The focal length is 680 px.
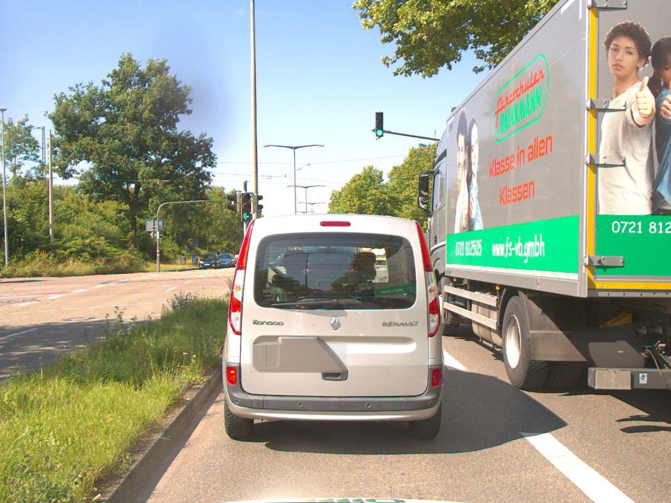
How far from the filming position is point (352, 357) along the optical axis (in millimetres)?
4953

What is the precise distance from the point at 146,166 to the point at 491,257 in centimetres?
6515

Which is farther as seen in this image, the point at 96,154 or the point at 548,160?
the point at 96,154

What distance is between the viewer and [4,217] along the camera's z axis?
1768 inches

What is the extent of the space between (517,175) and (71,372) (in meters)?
5.31

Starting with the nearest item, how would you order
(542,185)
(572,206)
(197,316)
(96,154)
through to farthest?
(572,206)
(542,185)
(197,316)
(96,154)

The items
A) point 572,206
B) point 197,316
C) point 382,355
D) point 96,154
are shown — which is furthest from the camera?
point 96,154

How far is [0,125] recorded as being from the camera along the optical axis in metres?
52.5

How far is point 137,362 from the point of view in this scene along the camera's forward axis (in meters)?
7.35

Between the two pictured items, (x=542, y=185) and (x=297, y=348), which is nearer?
(x=297, y=348)

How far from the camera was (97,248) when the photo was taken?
4954 centimetres

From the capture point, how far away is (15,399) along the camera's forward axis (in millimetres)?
5687

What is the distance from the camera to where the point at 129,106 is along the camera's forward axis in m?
68.8

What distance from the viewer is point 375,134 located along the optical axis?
23.3m

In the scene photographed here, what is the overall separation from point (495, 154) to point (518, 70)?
4.15 ft

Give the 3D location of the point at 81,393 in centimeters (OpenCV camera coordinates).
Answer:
(-220, 117, 580)

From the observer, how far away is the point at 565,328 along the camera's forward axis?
706 centimetres

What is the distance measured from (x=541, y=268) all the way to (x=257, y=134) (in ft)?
57.7

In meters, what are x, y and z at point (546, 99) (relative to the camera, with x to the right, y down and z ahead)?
(2.11, -1.45, 6.84)

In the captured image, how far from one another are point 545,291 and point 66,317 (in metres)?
13.5

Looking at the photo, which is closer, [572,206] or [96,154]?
[572,206]

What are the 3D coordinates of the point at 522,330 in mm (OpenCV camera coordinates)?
(2183, 883, 7975)

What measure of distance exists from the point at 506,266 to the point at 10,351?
8.17 meters
